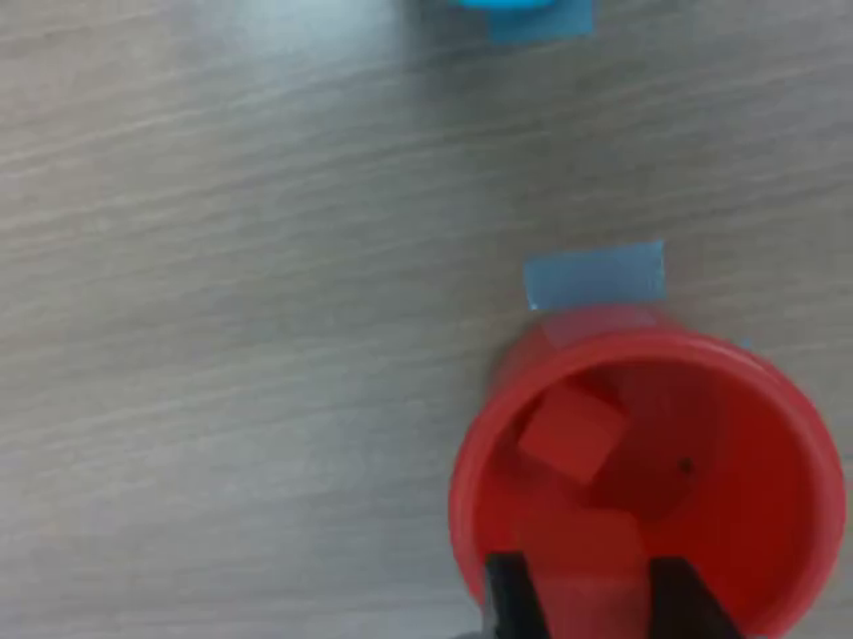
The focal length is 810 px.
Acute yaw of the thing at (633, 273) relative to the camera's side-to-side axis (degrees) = 7
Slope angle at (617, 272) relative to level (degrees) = 0
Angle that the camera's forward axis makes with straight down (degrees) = 14
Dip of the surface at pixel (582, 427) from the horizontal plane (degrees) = 2
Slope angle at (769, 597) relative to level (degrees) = 80
